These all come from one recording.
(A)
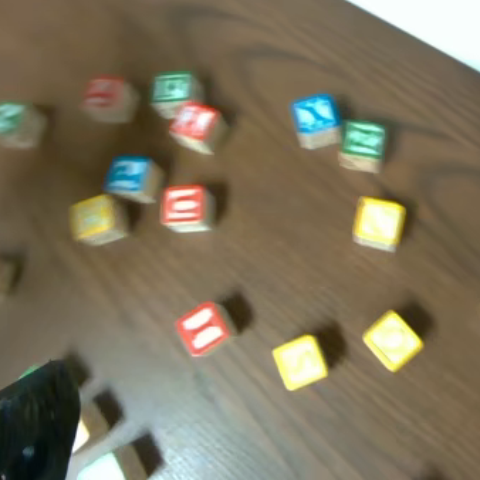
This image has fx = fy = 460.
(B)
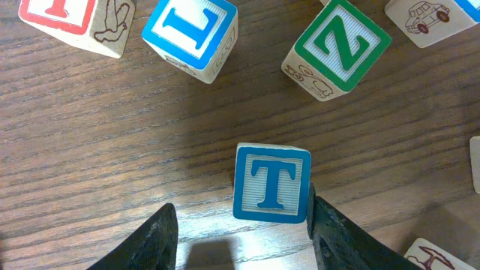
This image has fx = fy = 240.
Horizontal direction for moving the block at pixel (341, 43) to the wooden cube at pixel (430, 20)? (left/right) right
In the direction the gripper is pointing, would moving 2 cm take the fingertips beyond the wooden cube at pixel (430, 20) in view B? no
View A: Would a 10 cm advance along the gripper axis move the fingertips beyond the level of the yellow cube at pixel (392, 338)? no
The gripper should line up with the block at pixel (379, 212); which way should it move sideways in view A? right
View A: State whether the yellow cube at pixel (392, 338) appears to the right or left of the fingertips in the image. right
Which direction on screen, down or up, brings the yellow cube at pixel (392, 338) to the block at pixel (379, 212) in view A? up
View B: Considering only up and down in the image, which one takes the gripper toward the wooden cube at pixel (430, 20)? up
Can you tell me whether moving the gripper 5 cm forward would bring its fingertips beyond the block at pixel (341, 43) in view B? yes
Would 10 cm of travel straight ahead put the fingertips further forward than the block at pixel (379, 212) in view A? no
